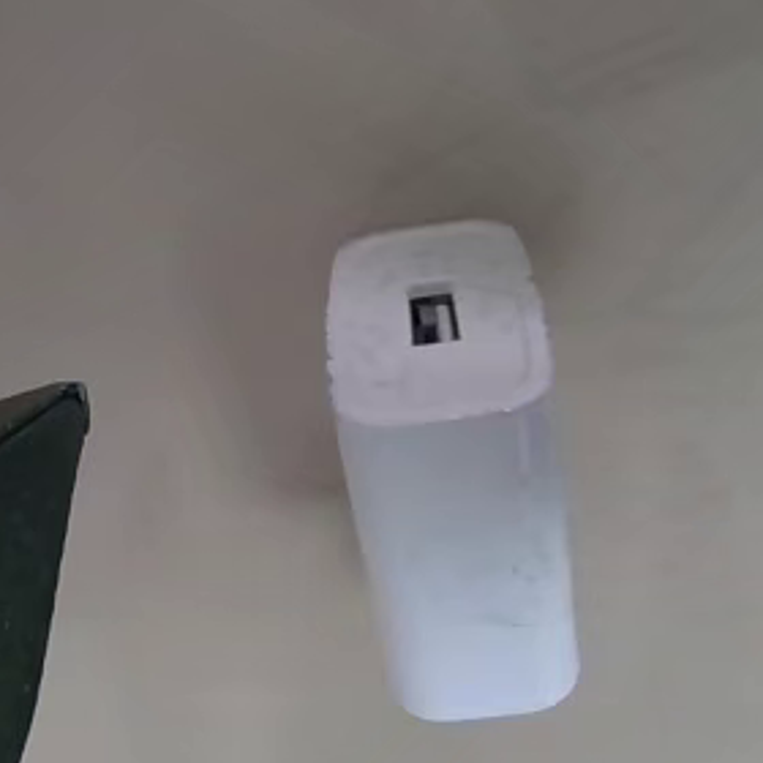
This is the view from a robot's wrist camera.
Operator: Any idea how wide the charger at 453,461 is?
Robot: The physical width of the charger at 453,461 comes out to 2.3 cm.
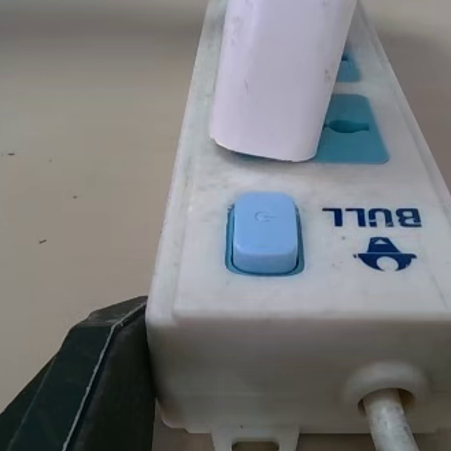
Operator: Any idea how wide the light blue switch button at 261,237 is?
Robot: The physical width of the light blue switch button at 261,237 comes out to 1.0 cm.
